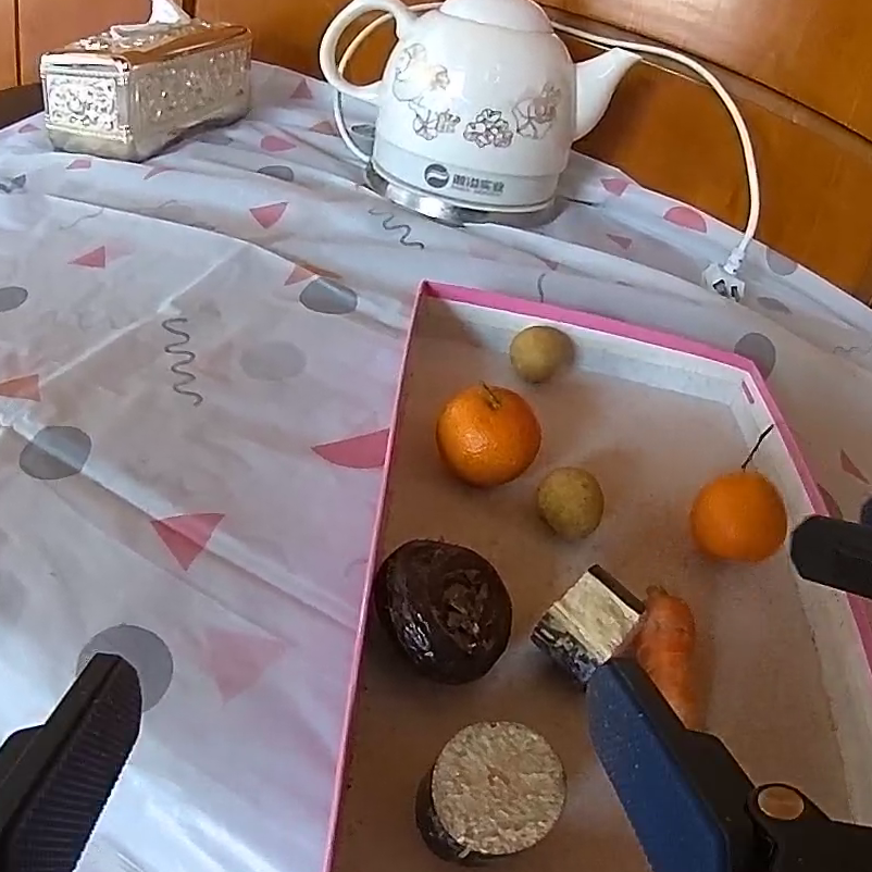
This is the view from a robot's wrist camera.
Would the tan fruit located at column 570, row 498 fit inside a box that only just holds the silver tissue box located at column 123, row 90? Yes.
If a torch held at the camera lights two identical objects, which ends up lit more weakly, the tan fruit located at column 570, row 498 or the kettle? The kettle.
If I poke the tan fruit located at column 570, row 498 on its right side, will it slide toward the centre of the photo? Yes.
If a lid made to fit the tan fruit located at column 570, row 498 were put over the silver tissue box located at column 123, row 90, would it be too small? Yes.
